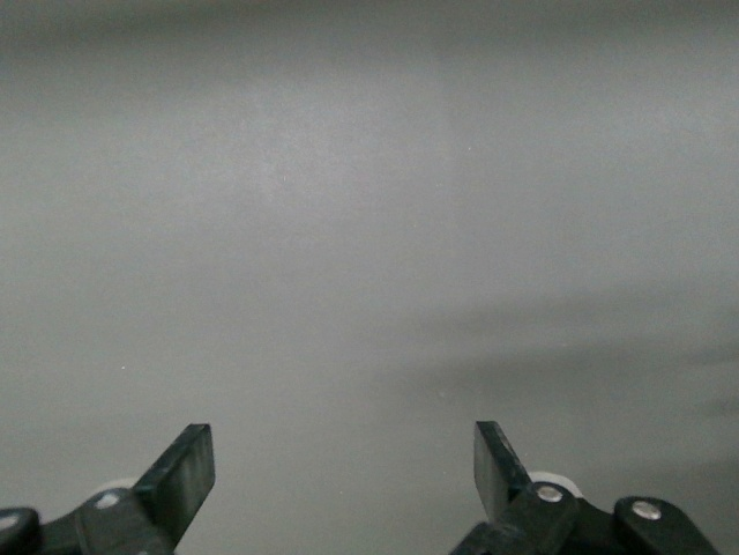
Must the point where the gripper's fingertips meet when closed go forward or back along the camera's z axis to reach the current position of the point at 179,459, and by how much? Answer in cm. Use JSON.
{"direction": "back", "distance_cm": 3.8}

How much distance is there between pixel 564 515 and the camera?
9.7 centimetres

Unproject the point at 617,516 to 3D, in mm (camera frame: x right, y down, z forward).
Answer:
(54, 52, 98)

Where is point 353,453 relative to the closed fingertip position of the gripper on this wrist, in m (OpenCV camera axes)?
(-0.014, 0.156, 0.404)

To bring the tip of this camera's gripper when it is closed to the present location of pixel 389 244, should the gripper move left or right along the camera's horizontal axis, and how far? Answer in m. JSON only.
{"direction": "right", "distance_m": 0.030}

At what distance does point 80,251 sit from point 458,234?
460 mm

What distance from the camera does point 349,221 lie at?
1.727ft

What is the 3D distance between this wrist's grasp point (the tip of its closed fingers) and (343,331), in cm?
38.2

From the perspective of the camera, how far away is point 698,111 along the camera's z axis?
49.4 centimetres

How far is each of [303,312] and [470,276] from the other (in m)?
0.205

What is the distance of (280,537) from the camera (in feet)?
1.934

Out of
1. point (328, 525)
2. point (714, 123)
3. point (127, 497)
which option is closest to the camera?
point (127, 497)

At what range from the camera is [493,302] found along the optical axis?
1.750 feet

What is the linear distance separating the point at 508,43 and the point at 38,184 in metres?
0.573

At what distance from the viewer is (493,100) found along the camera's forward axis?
0.500m

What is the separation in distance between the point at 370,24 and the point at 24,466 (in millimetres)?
707

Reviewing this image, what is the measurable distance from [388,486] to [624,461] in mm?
297

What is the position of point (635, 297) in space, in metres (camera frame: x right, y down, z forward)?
(0.311, 0.018, 0.526)

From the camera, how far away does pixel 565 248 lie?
0.521 metres

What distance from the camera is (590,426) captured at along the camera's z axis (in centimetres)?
55.1

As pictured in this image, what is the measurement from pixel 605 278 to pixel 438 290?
0.197m

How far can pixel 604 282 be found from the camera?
52.5cm

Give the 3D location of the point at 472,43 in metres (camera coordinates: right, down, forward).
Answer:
(0.110, -0.265, 0.492)

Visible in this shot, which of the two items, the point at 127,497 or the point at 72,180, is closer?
the point at 127,497

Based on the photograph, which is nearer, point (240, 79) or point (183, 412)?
point (240, 79)

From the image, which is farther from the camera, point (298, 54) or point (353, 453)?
point (353, 453)

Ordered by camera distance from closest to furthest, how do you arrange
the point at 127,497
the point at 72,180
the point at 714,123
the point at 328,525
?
the point at 127,497 → the point at 714,123 → the point at 72,180 → the point at 328,525
